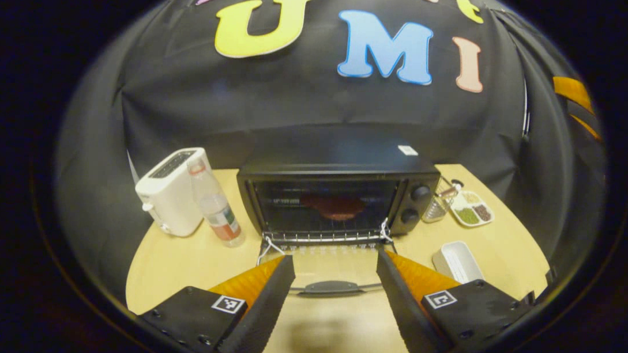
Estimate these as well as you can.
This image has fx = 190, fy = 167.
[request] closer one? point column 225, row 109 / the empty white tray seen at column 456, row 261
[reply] the empty white tray seen at column 456, row 261
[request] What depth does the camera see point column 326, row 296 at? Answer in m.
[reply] The camera is 0.261 m from point column 326, row 296.
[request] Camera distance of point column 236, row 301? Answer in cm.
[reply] It's roughly 6.5 cm from the lens.
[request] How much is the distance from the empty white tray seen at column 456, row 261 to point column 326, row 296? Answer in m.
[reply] Somewhere around 0.288 m.
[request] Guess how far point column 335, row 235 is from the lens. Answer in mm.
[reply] Looks like 355 mm.
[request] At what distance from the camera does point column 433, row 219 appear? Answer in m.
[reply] Looks like 0.386 m.
